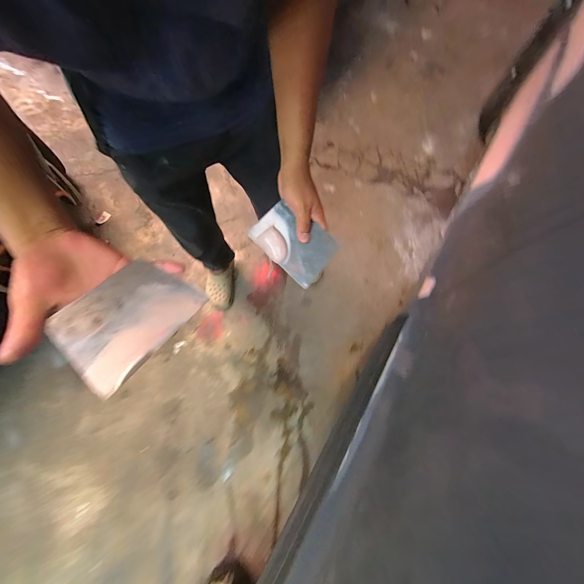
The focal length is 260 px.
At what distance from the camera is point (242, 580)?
0.882 m

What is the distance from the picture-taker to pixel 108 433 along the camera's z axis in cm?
103.4

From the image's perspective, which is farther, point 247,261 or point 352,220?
point 352,220

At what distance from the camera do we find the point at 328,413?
1.092 m

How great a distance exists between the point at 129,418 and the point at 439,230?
169.8 cm

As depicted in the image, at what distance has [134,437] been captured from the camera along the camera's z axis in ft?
3.362

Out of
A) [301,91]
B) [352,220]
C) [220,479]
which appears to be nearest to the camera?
[301,91]

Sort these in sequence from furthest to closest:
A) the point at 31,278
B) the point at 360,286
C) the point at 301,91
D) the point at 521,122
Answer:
the point at 360,286
the point at 521,122
the point at 301,91
the point at 31,278

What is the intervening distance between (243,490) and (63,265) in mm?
1069

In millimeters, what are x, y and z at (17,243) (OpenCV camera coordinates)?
(-291, -52, 275)

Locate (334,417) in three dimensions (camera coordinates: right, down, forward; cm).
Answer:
(17.8, 52.6, 108.6)

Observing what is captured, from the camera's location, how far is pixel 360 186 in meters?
1.495

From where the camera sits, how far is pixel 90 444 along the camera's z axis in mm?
1017

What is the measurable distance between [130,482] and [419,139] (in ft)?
7.421

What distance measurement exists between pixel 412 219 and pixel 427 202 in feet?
0.489

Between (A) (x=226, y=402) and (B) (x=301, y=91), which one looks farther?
(A) (x=226, y=402)

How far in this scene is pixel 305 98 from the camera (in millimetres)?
381

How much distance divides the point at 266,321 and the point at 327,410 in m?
0.464

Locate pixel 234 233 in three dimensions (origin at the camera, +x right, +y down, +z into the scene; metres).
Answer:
(-0.294, -0.303, 1.331)

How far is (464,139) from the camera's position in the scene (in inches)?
62.75

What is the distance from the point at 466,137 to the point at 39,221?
2062mm

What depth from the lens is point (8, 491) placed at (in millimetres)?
1051

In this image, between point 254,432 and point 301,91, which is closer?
point 301,91
